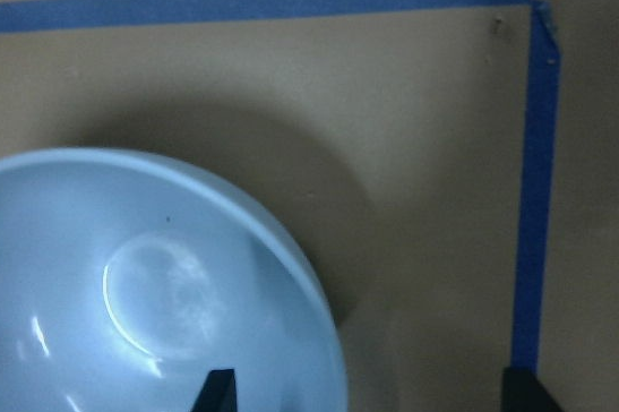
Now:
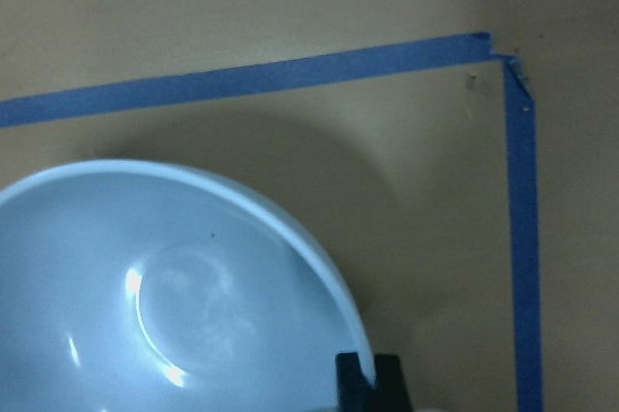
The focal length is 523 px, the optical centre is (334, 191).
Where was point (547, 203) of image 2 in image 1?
[562, 166]
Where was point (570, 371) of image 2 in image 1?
[567, 348]
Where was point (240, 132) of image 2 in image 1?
[240, 62]
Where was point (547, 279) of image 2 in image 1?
[553, 248]
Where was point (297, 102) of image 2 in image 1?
[304, 33]
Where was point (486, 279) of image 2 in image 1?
[489, 243]
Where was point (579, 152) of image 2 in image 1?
[603, 113]
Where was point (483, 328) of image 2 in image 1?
[481, 296]
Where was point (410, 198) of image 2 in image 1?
[417, 149]
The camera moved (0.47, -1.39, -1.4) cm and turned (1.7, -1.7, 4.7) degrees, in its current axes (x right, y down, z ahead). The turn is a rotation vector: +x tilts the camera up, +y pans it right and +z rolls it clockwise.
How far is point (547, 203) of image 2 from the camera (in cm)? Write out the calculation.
Match in image 1: (562, 166)
Lens distortion: small
Without the rotation = (562, 166) rotated by (-1.7, 1.7, -4.7) degrees = (578, 162)
Disparity in y = 162 - 203 = -41 px
Pixels from centre = 162 - 191 = -29 px
Depth = (focal length * move down - pixels from centre * move ahead) / disparity = (523 * (-1.39) - (-29) * (-1.4)) / (-41) = (-726.97 - 40.6) / (-41) = -767.57 / (-41) = 18.7 cm
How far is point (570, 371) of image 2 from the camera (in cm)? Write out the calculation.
Match in image 1: (567, 348)
Lens distortion: small
Without the rotation = (567, 348) rotated by (-1.7, 1.7, -4.7) degrees = (601, 347)
Disparity in x = 601 - 570 = 31 px
Pixels from centre = 601 - 334 = 267 px
Depth = (focal length * move right - pixels from centre * move ahead) / disparity = (523 * 0.47 - 267 * (-1.4)) / 31 = (245.81 - (-373.8)) / 31 = 619.61 / 31 = 20.0 cm
